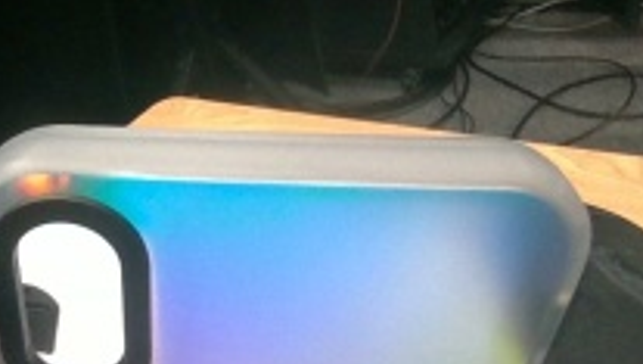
Query: Camera-to-pixel (585, 98) range? I need it in centimetres.
Result: Approximately 169 cm
Query: Range to pixel (597, 119)? I need it in centimetres.
Result: Approximately 162 cm
Query: what is distance between the translucent iridescent phone case seen at (274, 350) and pixel (113, 17)
I need it in centimetres.
Result: Approximately 153 cm
Query: What is the depth value of the translucent iridescent phone case seen at (274, 350)? I need it in centimetres.
Result: Approximately 8 cm
Query: Verify: pixel (246, 250) has smaller depth from the camera than pixel (296, 38).
Result: Yes
Query: Pixel (234, 57) is how far from the camera? I need it in centimetres.
Result: Approximately 161 cm
